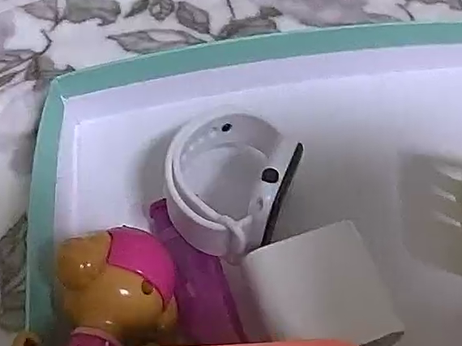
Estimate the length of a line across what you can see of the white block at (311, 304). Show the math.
Physical span ~ 4.1 cm
Opposite edges: (263, 323), (381, 277)
Span in the image = sqrt((381 - 263)**2 + (323 - 277)**2) = 127 px
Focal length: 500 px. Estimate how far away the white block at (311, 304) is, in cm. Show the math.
Distance from the camera = focal length * physical span / span in the image = 500 * 4.1 / 127 = 16.1 cm
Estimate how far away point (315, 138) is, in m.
0.216
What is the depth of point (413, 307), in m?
0.176
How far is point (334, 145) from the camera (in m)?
0.213
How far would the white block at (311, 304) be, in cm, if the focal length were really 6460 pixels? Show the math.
Distance from the camera = focal length * physical span / span in the image = 6460 * 4.1 / 127 = 208.6 cm
